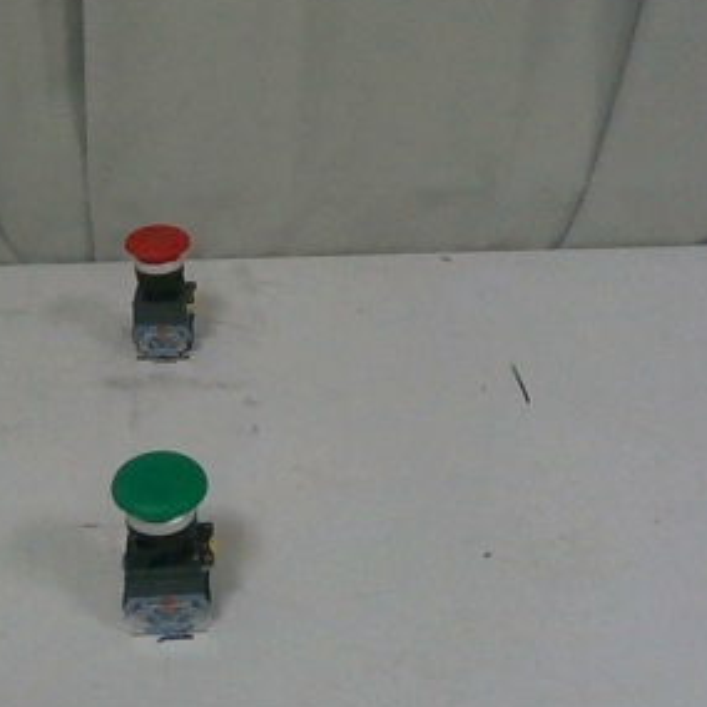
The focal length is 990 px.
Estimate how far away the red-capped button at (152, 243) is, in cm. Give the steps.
Physical span ~ 3.8 cm
Opposite edges: (125, 243), (190, 243)
Apparent span = 190 - 125 = 65 px
Distance from the camera = focal length * physical span / apparent span = 990 * 3.8 / 65 = 57.9 cm
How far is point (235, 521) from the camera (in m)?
0.48
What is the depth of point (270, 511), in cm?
48.9
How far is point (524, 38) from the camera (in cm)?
61.3
